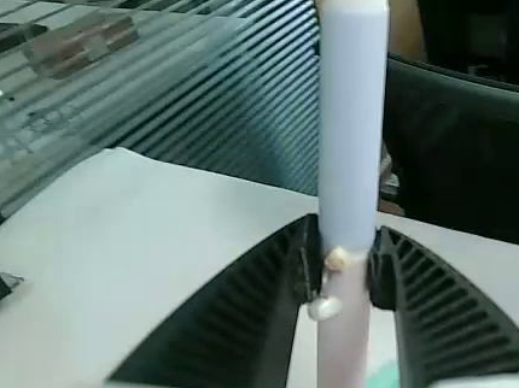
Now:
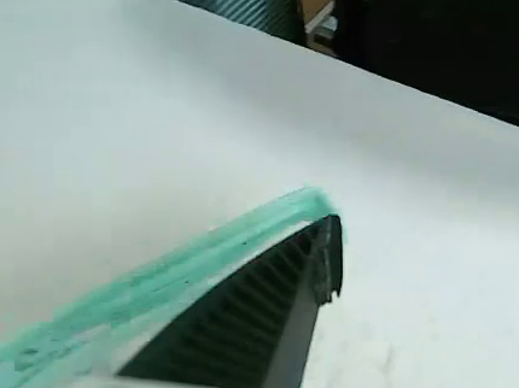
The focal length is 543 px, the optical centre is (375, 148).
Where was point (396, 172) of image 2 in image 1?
hidden
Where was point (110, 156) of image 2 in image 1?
hidden
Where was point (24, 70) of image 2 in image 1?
[140, 261]
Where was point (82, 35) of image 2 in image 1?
[185, 224]
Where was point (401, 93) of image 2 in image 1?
[463, 239]
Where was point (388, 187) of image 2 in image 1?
hidden
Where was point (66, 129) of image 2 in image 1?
hidden
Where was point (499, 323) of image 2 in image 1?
out of view
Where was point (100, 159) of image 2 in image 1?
hidden
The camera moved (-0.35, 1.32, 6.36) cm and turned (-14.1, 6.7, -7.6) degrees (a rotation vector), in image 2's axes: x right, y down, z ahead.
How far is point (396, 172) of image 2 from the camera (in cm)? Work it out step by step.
Match in image 1: hidden, so can't triangulate
Estimated depth ≈ 45.9 cm
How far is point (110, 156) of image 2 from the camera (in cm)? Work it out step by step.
Match in image 1: hidden, so can't triangulate
Estimated depth ≈ 45.6 cm
